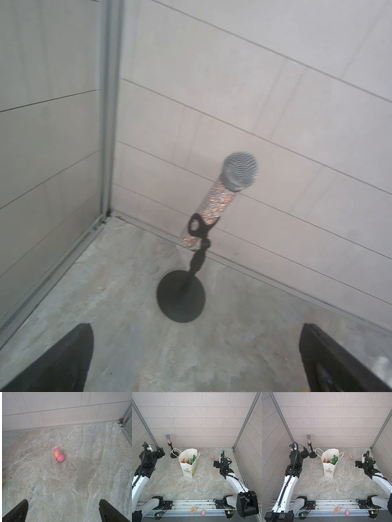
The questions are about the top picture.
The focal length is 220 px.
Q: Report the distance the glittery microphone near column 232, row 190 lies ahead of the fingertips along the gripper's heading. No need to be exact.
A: 0.24 m.
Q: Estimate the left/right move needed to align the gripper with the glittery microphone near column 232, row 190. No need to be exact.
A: 0.05 m right.
